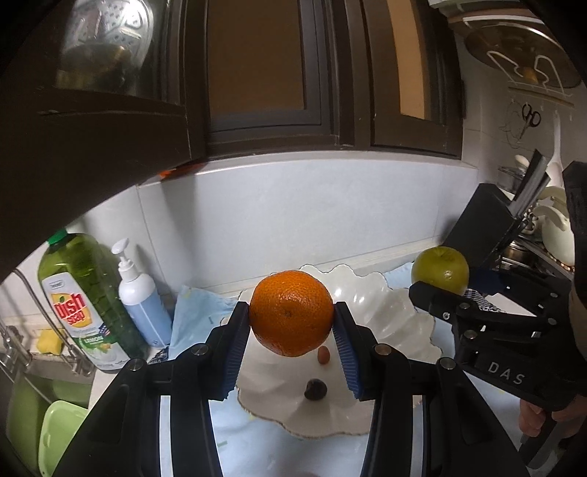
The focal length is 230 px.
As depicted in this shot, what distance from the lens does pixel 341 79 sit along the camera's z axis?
1.169 ft

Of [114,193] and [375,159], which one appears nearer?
[114,193]

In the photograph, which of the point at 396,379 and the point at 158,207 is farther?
the point at 158,207

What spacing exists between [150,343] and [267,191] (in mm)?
307

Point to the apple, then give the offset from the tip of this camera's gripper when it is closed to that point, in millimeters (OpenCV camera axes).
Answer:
[440,271], offset (102, -20, -2)

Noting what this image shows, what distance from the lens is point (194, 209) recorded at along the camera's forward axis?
29.6 cm

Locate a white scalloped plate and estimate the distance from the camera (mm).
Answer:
[385,323], 314 mm

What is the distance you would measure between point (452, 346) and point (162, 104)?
0.505 metres

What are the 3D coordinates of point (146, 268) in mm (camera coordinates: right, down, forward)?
(-232, 31, 310)

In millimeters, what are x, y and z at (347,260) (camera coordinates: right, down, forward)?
(110, 22, 427)

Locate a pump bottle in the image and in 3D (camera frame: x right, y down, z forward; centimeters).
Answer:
(141,297), at (-20.4, 6.6, 25.5)

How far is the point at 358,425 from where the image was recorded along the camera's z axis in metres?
0.174

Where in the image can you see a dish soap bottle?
[83,297]

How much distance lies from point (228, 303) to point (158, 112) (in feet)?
0.974

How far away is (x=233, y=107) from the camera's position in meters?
0.373

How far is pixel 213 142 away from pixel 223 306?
0.999 feet

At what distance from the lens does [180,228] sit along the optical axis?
0.991 ft

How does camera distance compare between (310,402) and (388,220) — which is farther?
(388,220)

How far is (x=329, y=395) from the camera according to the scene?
9.28 inches

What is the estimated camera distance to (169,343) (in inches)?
12.03

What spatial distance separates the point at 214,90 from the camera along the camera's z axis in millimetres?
344
